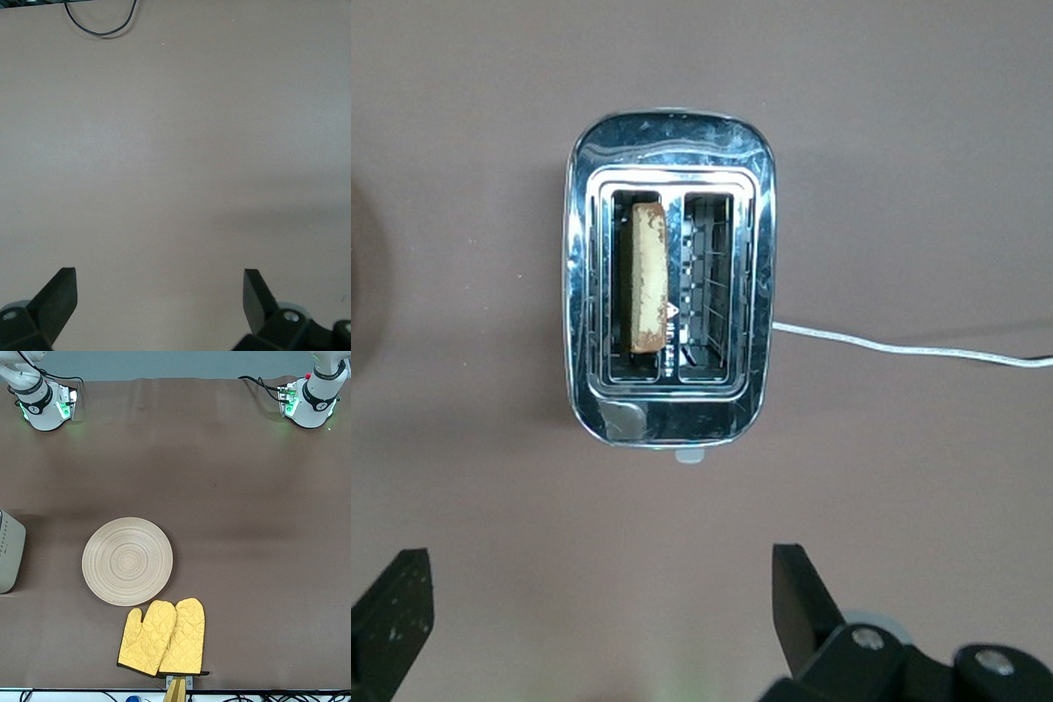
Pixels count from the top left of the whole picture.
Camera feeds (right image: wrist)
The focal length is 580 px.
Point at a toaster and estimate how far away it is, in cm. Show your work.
Position in the image: (666, 276)
Endpoints: (668, 109), (668, 447)
Span in the image = 447 - 109 = 338 px
Physical span ≈ 24.4 cm
Depth = focal length * physical span / span in the image = 580 * 24.4 / 338 = 41.9 cm
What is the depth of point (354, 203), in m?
0.578
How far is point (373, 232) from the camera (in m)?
0.583
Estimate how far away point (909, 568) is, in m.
0.665
